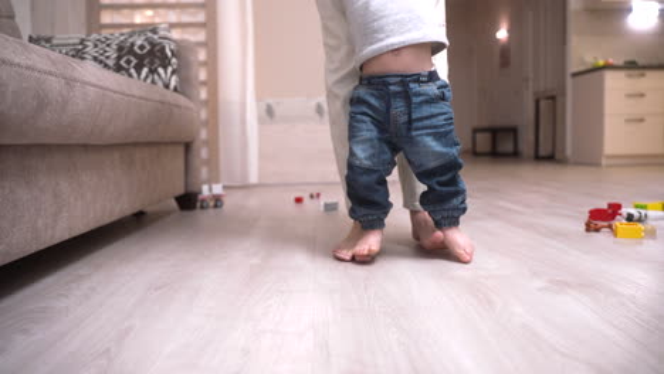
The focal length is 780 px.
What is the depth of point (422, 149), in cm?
166.1
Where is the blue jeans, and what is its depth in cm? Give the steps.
Pixel: (410, 135)
Edges: (395, 74), (437, 227)
Size in the image = sqrt((437 - 395)**2 + (227 - 74)**2) = 159 px
Physical size ~ 34.4 cm
Depth = focal length * physical size / size in the image = 780 * 34.4 / 159 = 168.8 cm
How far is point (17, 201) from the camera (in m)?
1.47
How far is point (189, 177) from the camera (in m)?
2.63
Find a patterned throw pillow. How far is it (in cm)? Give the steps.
Pixel: (124, 53)
Edges: (29, 37), (176, 61)
Size in the image = sqrt((176 - 29)**2 + (61 - 37)**2) = 149 px
Physical size ~ 47.3 cm
Depth = focal length * physical size / size in the image = 780 * 47.3 / 149 = 247.6 cm
